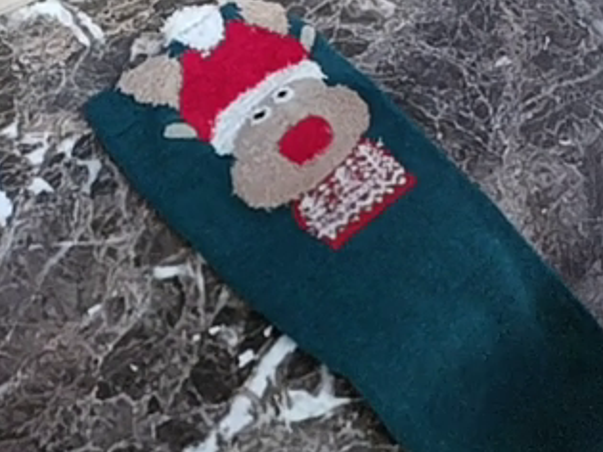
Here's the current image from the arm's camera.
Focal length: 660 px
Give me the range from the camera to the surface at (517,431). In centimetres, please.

~18.4 cm

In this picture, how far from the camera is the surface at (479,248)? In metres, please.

~0.200 m

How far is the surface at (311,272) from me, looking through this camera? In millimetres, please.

~189 mm

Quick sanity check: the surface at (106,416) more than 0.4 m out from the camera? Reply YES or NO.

NO

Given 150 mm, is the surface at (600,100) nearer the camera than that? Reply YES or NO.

NO

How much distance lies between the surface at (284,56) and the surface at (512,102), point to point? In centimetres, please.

~9.1 cm

